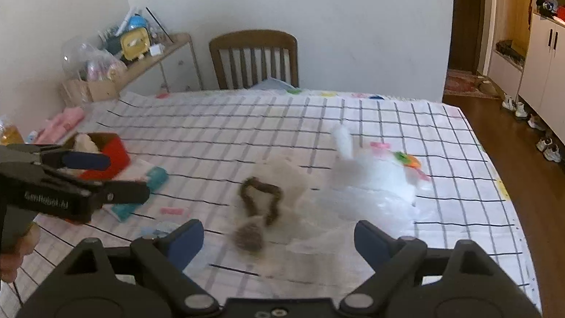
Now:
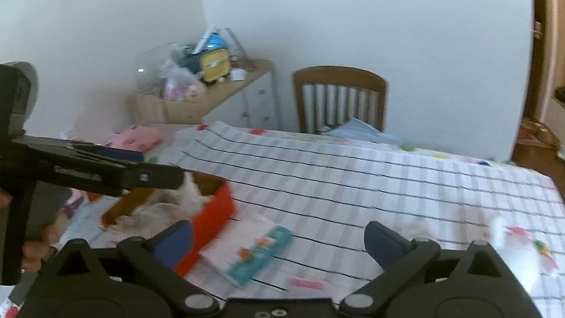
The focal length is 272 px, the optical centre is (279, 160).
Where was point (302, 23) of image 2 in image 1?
out of view
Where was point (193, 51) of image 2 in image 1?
[116, 33]
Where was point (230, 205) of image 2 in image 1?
[124, 158]
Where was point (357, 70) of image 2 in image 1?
[270, 31]
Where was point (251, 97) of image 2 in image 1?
[170, 69]
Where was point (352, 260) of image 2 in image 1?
[217, 189]
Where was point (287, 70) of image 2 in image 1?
[204, 40]
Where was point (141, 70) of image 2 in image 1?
[66, 57]
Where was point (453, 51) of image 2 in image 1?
[366, 4]
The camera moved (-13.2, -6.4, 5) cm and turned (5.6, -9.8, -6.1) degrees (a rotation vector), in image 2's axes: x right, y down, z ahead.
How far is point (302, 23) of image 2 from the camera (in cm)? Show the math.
In image 1: out of view, so can't triangulate
Estimated depth ≈ 112.4 cm
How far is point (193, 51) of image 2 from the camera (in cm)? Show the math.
In image 1: (116, 33)
Lens distortion: too large to triangulate
Estimated depth ≈ 114.3 cm
